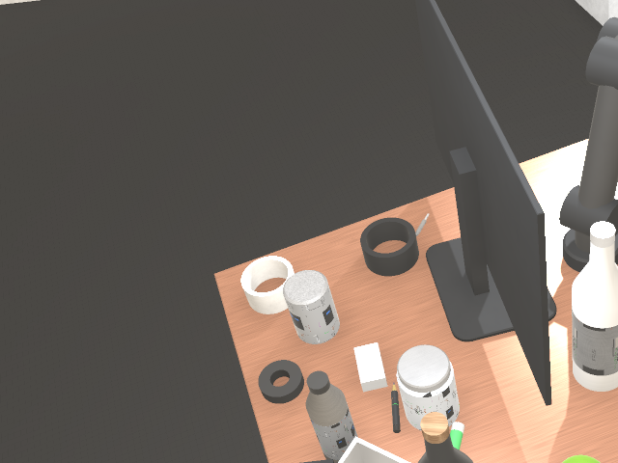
Depth comparison of the bottle located at x=329, y=416 and the point at x=315, y=306: the farther is the point at x=315, y=306.
Out of the point at x=491, y=180 and the point at x=337, y=316, the one further from the camera is the point at x=337, y=316.
Measured from the camera, the monitor located at x=485, y=213 is 130 cm away.
Seen from the camera, the can located at x=311, y=307 lies at a depth of 139 cm.
The image puts the point at x=579, y=246 at a depth of 144 cm.
Between the bottle located at x=329, y=416 and the can located at x=311, y=307, the distance is 23 cm.
